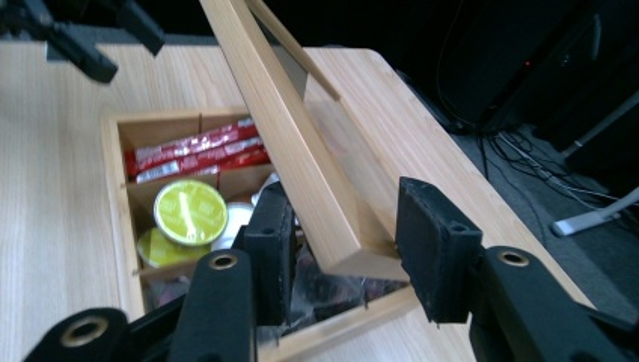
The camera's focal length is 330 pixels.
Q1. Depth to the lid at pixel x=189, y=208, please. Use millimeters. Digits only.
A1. 244

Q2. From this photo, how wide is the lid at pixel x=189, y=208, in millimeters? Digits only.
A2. 52

